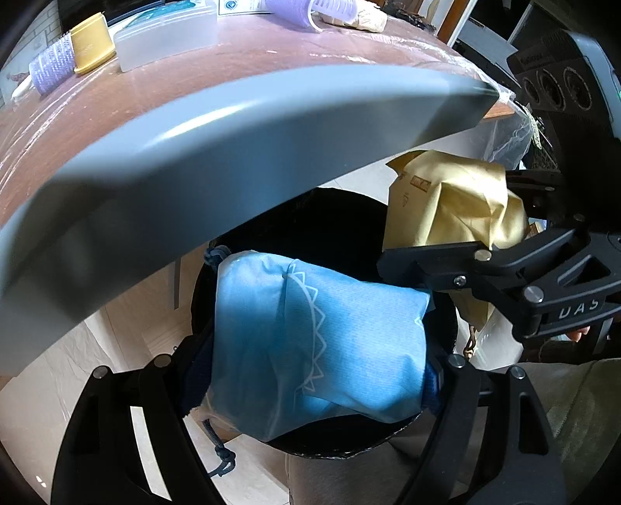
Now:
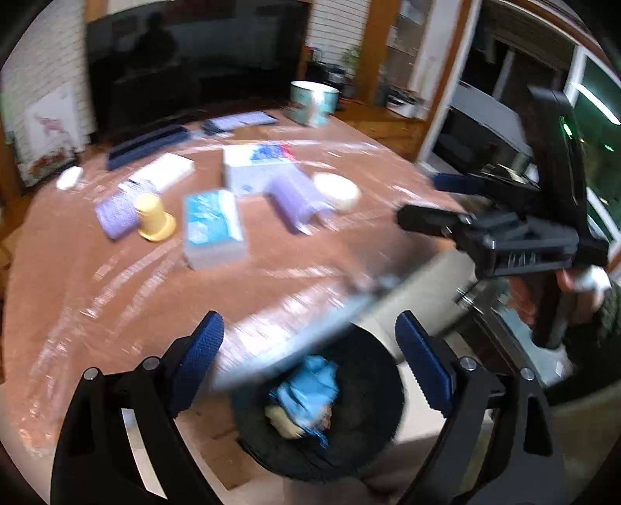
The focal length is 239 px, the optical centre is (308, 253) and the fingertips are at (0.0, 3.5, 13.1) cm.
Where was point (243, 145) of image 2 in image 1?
out of view
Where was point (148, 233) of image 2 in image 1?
[81, 63]
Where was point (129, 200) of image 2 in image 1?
[66, 42]
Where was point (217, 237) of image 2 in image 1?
[172, 10]
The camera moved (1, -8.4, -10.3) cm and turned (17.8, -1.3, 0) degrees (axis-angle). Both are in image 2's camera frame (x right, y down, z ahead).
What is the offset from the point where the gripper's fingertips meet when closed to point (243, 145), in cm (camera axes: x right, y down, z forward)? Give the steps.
Same point in image 1: out of view, so can't triangulate
Depth by eye ≈ 25.9 cm
Right of the camera ≈ -7.8 cm
Down from the camera ≈ -13.0 cm
Offset = (right, down, depth) − fingertips = (-7.8, -13.0, 25.9) − (0.0, 3.5, 13.1) = (-7.8, -16.5, 12.8) cm
Between the fingers? no
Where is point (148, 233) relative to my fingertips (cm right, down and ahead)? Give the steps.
Same point in image 1: (81, 63)
Lens distortion: too large to triangulate
Depth by eye ≈ 20.2 cm
Right of the camera ≈ -16.3 cm
Down from the camera ≈ -2.1 cm
Offset = (right, down, depth) − fingertips = (-16.3, -2.1, 20.2) − (0.0, 3.5, 13.1) = (-16.3, -5.6, 7.1) cm
Between the fingers? no
